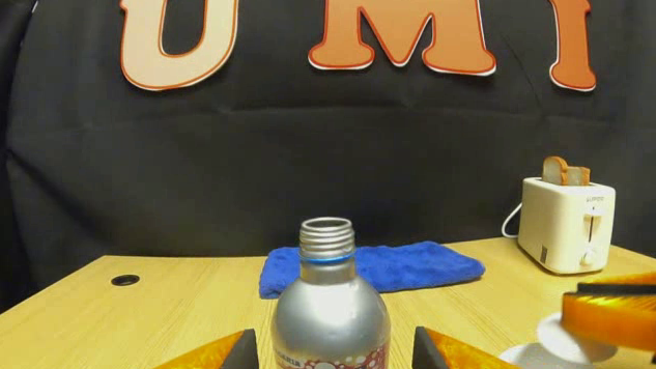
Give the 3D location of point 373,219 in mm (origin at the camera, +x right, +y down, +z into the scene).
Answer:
(88, 76, 630)

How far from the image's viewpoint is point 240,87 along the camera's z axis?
530 mm

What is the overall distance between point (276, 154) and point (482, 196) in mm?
442

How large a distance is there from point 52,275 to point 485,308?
86.4cm

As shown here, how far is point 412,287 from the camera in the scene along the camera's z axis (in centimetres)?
43.2

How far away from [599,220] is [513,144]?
0.276m

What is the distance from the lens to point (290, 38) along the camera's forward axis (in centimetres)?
51.9

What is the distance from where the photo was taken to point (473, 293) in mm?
408

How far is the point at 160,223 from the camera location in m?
0.568

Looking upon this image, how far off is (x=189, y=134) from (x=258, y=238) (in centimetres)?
25.2

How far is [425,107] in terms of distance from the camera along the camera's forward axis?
1.908 ft

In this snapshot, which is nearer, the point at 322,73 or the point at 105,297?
the point at 105,297

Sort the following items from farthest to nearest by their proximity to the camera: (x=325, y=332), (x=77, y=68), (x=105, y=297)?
(x=77, y=68), (x=105, y=297), (x=325, y=332)

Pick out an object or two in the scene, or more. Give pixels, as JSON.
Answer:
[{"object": "upright water bottle", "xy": [329, 346]}]

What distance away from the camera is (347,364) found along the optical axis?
0.113 m

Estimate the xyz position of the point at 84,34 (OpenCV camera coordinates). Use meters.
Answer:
(-0.534, -0.381, 0.511)

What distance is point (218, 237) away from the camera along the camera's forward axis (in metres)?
0.590

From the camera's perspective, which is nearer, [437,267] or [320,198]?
[437,267]
